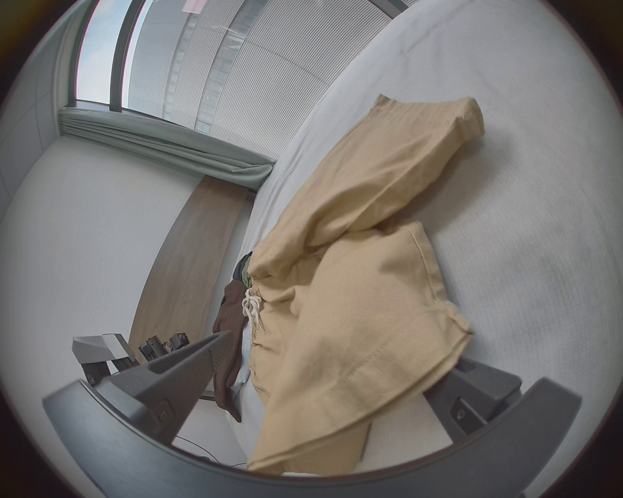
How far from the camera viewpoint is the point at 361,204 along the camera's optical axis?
0.131m

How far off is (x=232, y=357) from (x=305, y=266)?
1.088 ft

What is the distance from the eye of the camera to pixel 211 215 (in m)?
1.051

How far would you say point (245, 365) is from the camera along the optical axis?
337 millimetres

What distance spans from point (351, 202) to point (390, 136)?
0.345 feet

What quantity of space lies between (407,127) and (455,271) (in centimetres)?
15.1

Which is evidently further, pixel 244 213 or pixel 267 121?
pixel 244 213

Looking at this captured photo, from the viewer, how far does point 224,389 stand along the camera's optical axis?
0.315m

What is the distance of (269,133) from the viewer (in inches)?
40.43

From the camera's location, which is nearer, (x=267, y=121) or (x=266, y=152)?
(x=267, y=121)

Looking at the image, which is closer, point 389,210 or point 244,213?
point 389,210

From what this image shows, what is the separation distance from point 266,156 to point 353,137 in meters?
1.103

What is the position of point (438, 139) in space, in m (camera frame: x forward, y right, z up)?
(0.081, 0.084, 0.072)

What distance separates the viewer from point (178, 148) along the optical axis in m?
0.876

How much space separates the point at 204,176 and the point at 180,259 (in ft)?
2.329

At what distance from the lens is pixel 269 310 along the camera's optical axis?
0.948ft

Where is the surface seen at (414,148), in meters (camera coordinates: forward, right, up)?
(0.113, 0.086, 0.084)

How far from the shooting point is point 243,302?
13.51 inches

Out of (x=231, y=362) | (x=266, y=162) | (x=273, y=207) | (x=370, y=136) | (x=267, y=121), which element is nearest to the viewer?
(x=370, y=136)

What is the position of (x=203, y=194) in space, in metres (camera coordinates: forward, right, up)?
(1.076, -0.792, 0.409)

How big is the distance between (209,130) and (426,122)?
1444mm

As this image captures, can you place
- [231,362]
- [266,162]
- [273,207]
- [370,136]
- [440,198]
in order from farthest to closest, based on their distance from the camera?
[266,162], [273,207], [231,362], [370,136], [440,198]

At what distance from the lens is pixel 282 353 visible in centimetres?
23.4
